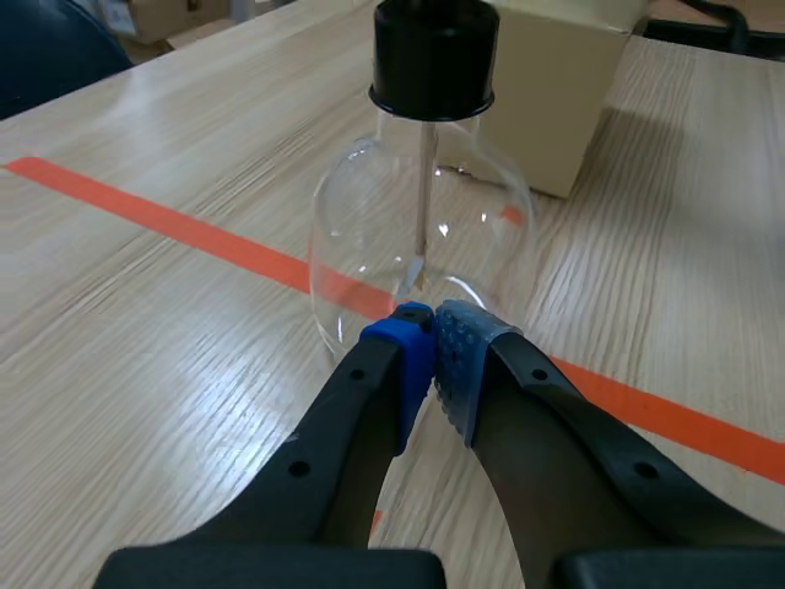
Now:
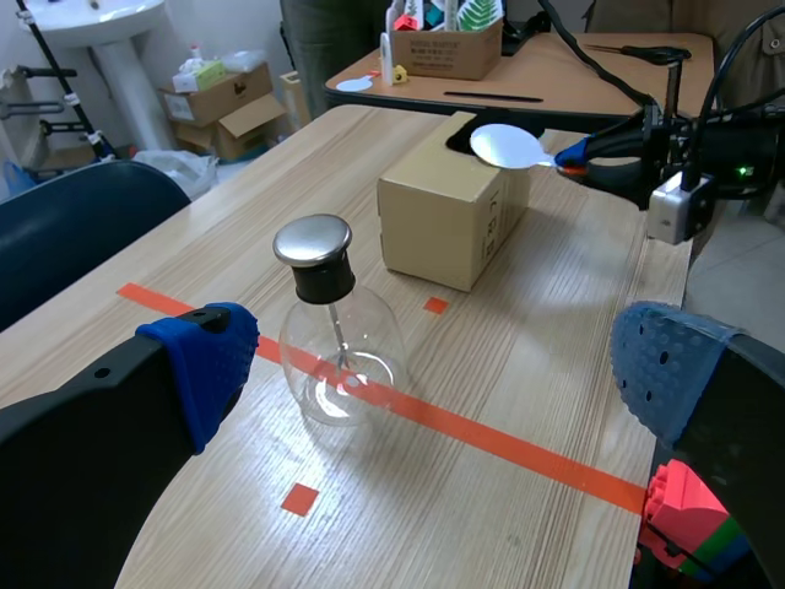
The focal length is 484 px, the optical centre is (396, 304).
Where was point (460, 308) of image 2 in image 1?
[558, 220]
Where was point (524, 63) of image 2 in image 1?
out of view
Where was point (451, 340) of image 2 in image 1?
[559, 261]
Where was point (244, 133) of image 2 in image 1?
hidden
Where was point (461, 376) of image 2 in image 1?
[590, 314]
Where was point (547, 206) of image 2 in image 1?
[639, 108]
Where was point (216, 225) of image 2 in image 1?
[170, 94]
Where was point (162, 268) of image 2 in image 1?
[82, 141]
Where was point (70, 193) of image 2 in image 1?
out of view
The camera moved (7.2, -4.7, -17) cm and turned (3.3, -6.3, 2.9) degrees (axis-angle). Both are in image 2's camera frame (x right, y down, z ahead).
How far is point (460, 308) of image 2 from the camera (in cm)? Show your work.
Same point in image 1: (558, 220)
Lens distortion: small
Without the rotation = (558, 220) rotated by (-3.3, 6.3, -2.9) degrees = (614, 236)
Shift in x = 614 - 460 = 154 px
Pixels from centre = 614 - 396 = 218 px
Depth = (focal length × move right - pixels from centre × move ahead) / shift = (484 × 7.2 - 218 × (-17)) / 154 = (3484.8 - (-3706)) / 154 = 7190.8 / 154 = 46.7 cm
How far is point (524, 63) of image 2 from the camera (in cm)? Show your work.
Same point in image 1: out of view, so can't triangulate
Depth by eye ≈ 95.3 cm
